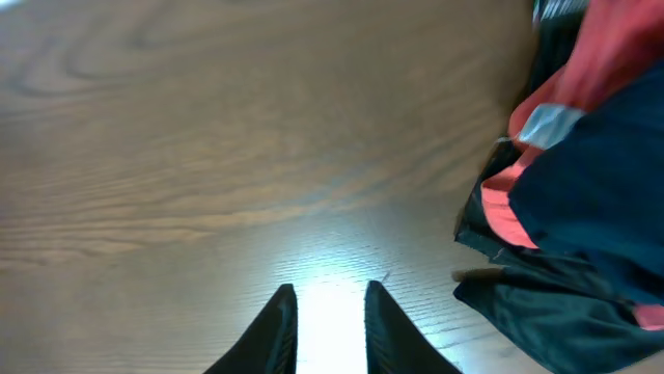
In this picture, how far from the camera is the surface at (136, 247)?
17.0 in, roughly.

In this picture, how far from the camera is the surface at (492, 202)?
12.0 in, roughly.

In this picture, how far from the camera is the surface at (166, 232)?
16.5 in, roughly.

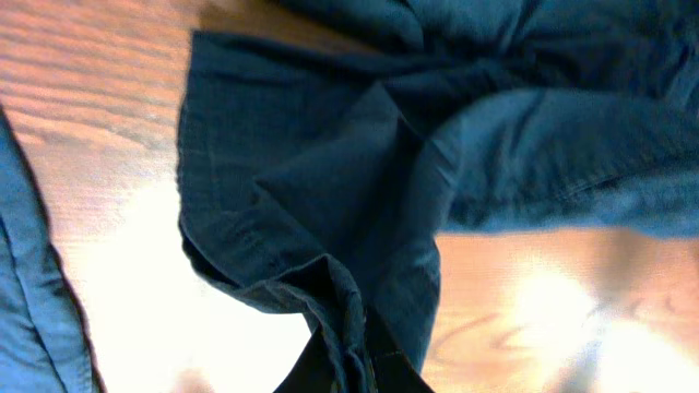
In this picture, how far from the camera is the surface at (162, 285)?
11.3 in, roughly.

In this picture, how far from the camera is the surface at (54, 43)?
8.5 in, roughly.

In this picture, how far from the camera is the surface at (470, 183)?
11.6 in, roughly.

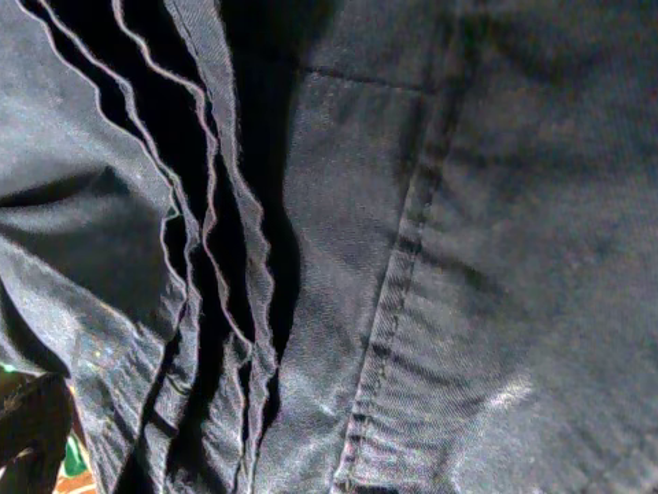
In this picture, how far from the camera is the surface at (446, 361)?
4.1 in, roughly.

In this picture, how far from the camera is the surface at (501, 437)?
4.0 in, roughly.

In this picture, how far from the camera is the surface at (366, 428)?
5.0 in, roughly.

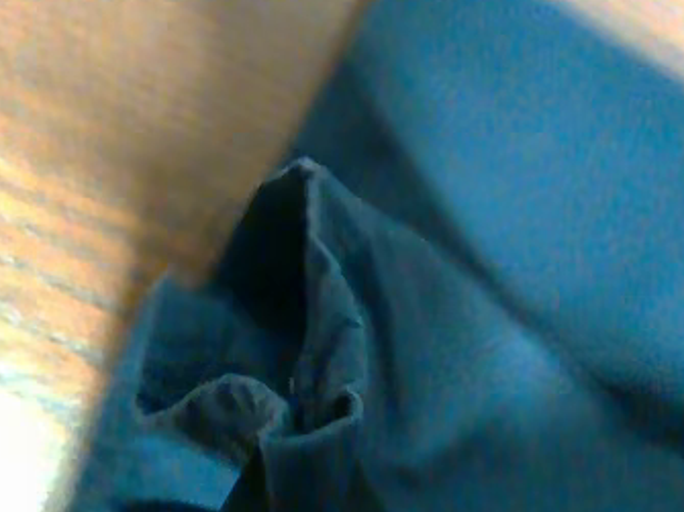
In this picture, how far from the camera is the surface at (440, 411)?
9.5 in, roughly.

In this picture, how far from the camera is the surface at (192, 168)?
8.3 in, roughly.

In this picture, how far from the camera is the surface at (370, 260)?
9.1 in, roughly.

